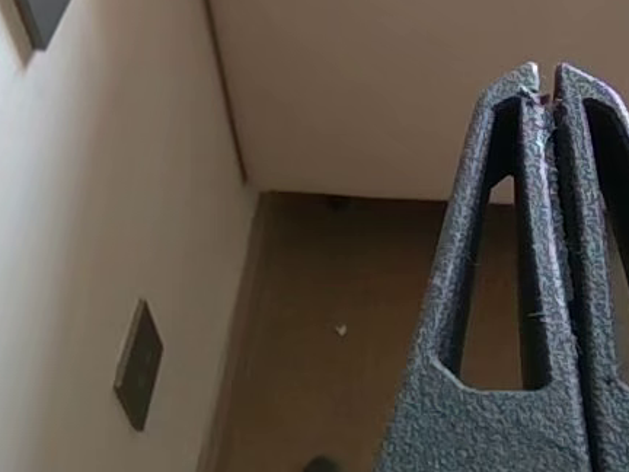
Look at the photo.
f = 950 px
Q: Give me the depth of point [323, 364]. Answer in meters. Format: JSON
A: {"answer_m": 1.267}
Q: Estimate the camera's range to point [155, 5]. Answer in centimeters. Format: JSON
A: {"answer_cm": 83.5}
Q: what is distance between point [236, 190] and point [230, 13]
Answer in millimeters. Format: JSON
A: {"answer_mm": 280}
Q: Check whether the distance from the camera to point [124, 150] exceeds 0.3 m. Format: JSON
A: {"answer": true}
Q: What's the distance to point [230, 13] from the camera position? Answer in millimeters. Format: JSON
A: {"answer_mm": 1002}
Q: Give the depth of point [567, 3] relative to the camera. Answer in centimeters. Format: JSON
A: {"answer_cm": 92.6}
